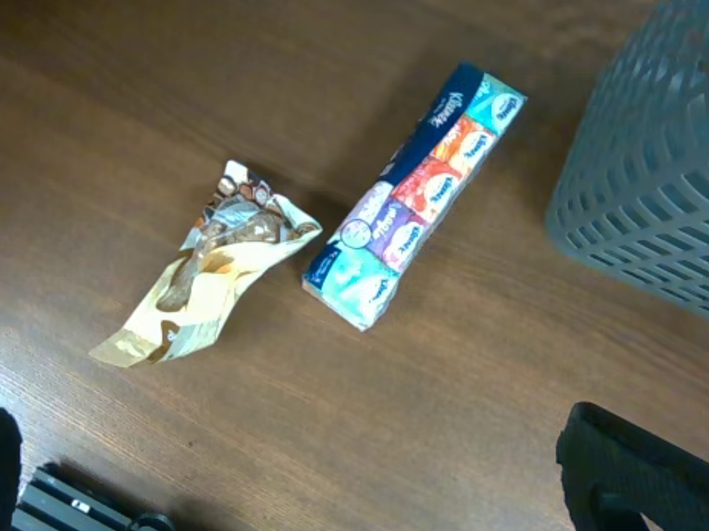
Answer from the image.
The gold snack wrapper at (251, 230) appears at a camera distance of 17 in.
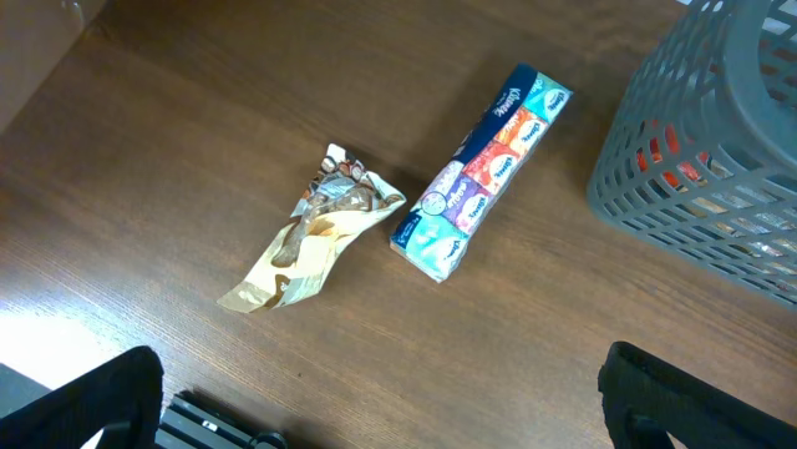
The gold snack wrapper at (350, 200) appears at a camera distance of 17 in.
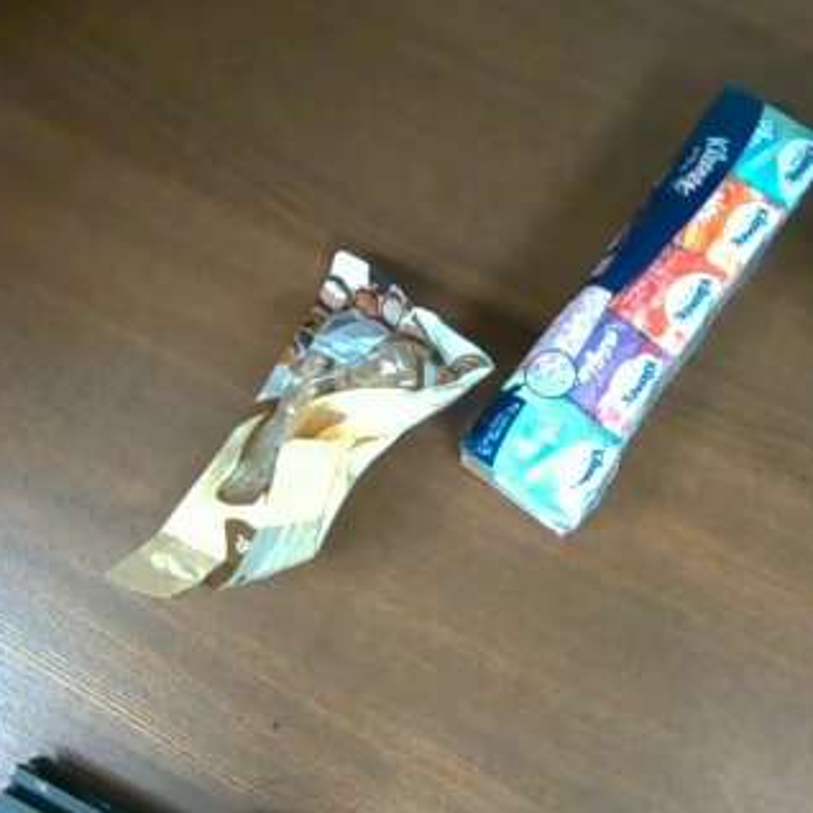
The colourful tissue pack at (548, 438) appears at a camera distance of 17 in.
